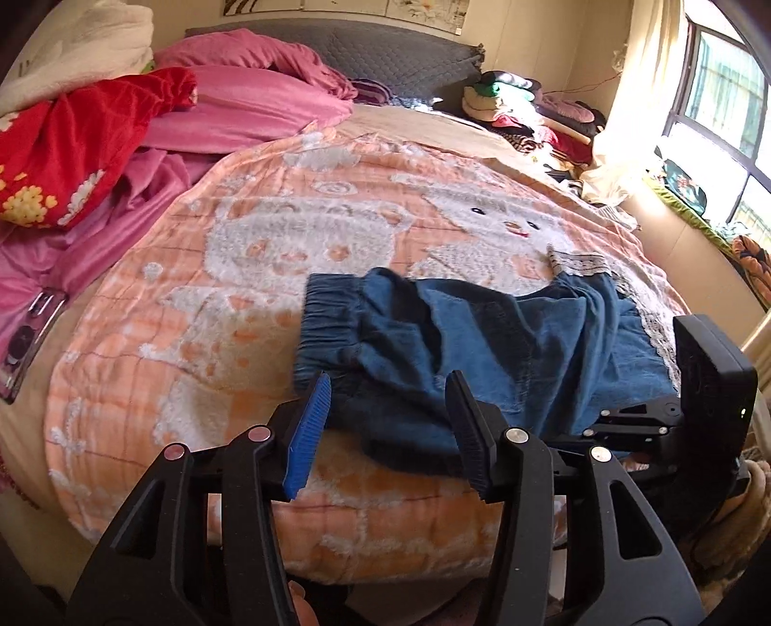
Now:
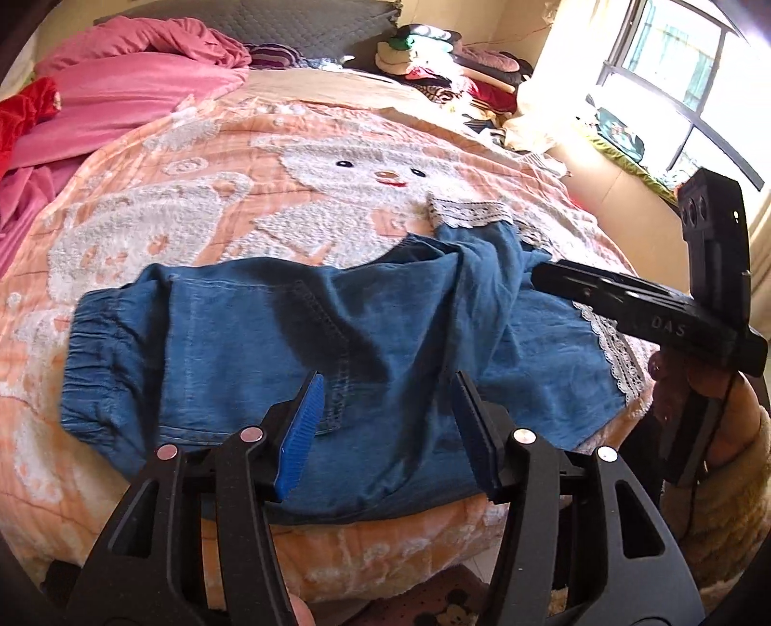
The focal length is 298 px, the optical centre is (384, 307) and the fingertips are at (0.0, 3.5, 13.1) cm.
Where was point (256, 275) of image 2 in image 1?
[458, 293]
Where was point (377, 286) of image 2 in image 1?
[546, 311]
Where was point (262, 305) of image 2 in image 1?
[469, 314]
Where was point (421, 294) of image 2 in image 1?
[572, 320]
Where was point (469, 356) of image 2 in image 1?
[593, 369]
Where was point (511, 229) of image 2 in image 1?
[610, 280]
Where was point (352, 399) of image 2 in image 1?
[531, 390]
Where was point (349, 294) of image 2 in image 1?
[529, 315]
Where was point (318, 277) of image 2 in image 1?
[509, 301]
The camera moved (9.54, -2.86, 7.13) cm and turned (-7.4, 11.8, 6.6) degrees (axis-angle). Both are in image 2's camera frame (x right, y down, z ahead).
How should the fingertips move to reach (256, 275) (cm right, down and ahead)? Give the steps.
Match in image 1: (458, 293)
Lens distortion: too large to triangulate
Estimated depth ≈ 19.0 cm
Right of the camera ≈ -8.8 cm
Down from the camera ≈ -2.2 cm
From the fingertips = (right, down, depth) − fingertips = (-8.8, -2.2, 19.0) − (0.0, 3.5, 13.1) = (-8.8, -5.7, 5.9) cm
Between the fingers? no
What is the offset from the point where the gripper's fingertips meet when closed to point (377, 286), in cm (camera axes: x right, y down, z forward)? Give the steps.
Match in image 1: (546, 311)
Lens distortion: too large to triangulate
Estimated depth ≈ 18.6 cm
Right of the camera = (x − centre x) × depth ÷ focal length = (377 − 384) × 18.6 ÷ 298 = -0.4 cm
Down from the camera = (y − centre y) × depth ÷ focal length = (286 − 307) × 18.6 ÷ 298 = -1.3 cm
From the fingertips = (right, down, depth) − fingertips = (-0.4, -1.3, 18.6) − (0.0, 3.5, 13.1) = (-0.4, -4.8, 5.5) cm
Between the fingers? no
